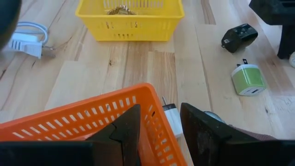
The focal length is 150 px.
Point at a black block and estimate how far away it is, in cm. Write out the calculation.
Location: (238, 35)
Edges: (234, 27), (243, 48)
Span in pixels = sqrt((243 - 234)^2 + (48 - 27)^2) = 23 px
Physical span ≈ 3.9 cm
Distance from the camera = focal length * physical span / span in pixels = 150 * 3.9 / 23 = 25.4 cm
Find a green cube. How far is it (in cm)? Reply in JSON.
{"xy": [249, 79], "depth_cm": 19.4}
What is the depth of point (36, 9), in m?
0.300
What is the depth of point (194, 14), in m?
0.309
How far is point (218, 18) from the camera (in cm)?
30.5
